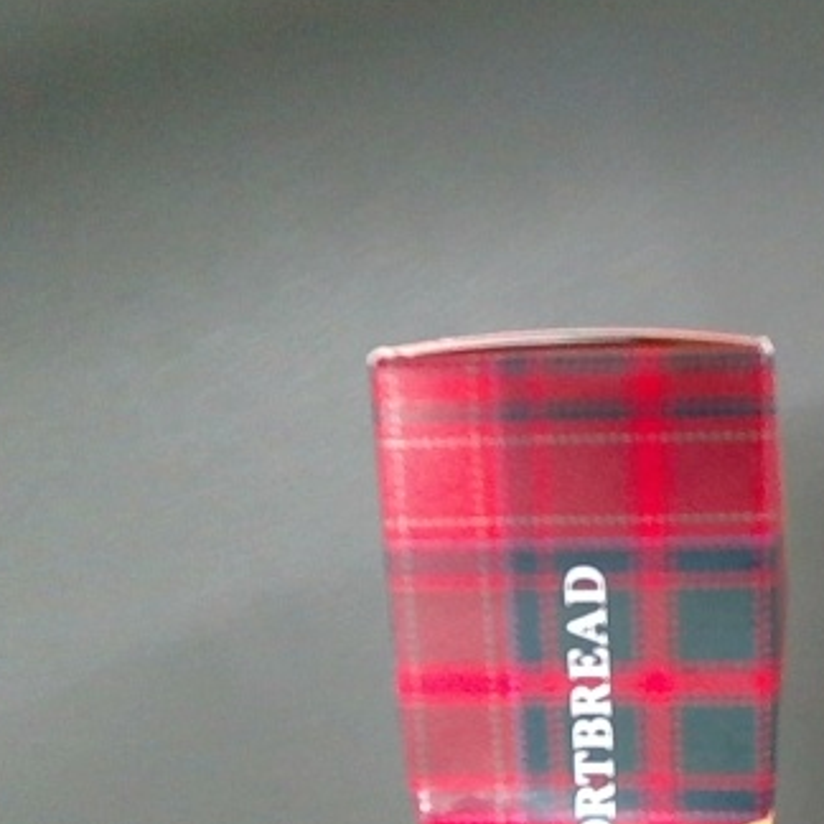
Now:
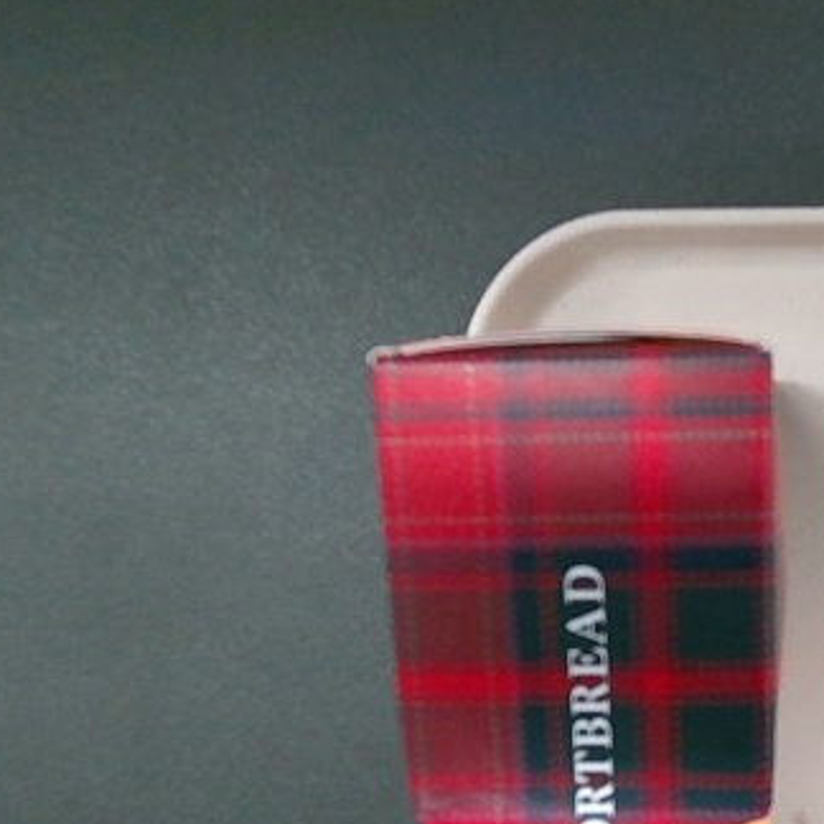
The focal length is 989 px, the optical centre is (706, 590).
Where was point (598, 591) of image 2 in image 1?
moved
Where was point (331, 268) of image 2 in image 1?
out of view
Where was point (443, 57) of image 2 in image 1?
out of view
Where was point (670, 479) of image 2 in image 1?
moved
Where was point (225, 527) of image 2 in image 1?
out of view
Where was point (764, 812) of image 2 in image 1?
moved
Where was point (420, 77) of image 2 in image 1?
out of view
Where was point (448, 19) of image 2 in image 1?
out of view
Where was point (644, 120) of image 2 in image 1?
out of view
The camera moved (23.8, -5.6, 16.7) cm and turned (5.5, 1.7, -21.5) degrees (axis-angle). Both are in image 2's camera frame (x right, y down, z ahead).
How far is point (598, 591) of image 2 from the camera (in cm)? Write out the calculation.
In image 1: it moved, so can't triangulate
Estimated depth ≈ 9.9 cm
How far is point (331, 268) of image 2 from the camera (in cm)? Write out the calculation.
In image 1: out of view, so can't triangulate
Estimated depth ≈ 20.3 cm
